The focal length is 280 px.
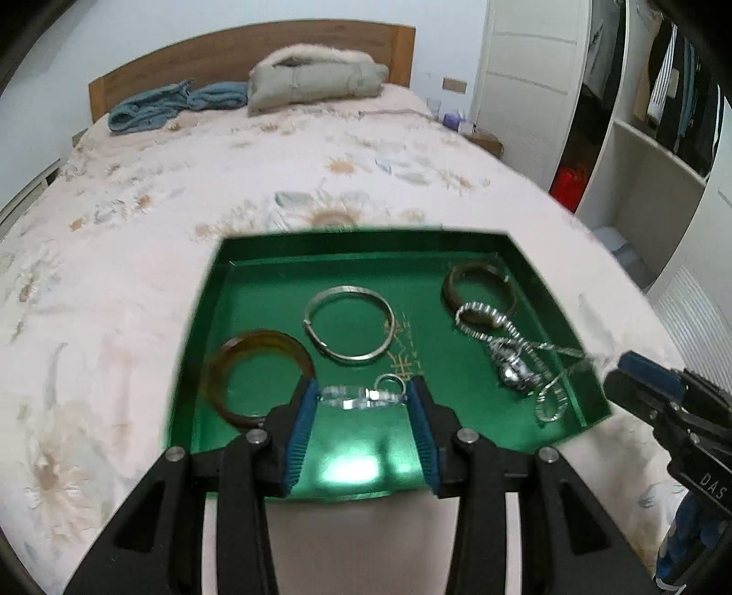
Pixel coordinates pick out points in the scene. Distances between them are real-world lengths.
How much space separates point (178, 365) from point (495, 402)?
219mm

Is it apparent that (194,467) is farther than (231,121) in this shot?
No

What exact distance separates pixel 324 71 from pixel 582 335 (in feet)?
3.652

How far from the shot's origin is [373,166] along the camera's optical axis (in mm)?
448

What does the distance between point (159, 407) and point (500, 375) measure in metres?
0.254

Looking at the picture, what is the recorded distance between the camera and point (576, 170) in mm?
954

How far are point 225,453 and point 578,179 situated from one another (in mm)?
1516

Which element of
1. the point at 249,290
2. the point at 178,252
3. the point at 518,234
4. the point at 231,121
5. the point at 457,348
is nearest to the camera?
the point at 457,348

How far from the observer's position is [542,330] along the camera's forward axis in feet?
0.738

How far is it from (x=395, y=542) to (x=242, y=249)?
0.267 meters

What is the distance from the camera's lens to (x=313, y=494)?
0.135 m

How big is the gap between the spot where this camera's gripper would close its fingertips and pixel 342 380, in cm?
6.1

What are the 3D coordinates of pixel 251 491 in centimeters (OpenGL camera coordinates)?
(-2.8, -4.6, -5.6)

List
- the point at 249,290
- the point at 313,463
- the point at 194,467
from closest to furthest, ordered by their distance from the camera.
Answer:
the point at 194,467, the point at 313,463, the point at 249,290

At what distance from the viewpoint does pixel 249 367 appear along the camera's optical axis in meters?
0.184

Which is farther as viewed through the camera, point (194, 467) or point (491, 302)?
point (491, 302)

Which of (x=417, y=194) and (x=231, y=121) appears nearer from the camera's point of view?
(x=417, y=194)

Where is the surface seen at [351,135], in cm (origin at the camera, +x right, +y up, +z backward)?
(-2.7, 42.7, -60.3)

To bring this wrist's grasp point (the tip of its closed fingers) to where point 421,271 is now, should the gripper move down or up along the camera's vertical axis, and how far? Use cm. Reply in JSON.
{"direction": "up", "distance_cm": 7.1}

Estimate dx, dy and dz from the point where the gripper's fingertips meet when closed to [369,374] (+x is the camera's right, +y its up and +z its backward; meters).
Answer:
(0.006, -0.011, -0.062)

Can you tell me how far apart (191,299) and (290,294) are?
94 mm

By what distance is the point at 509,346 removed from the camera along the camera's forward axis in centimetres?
20.8

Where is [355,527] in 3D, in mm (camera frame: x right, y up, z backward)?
(-4, -123, -123)

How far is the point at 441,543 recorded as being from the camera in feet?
0.379

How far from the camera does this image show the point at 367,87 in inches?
32.50

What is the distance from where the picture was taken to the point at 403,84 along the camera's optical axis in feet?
3.832

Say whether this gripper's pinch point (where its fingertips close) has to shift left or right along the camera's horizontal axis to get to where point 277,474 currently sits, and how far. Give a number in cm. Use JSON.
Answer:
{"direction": "left", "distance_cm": 2.4}
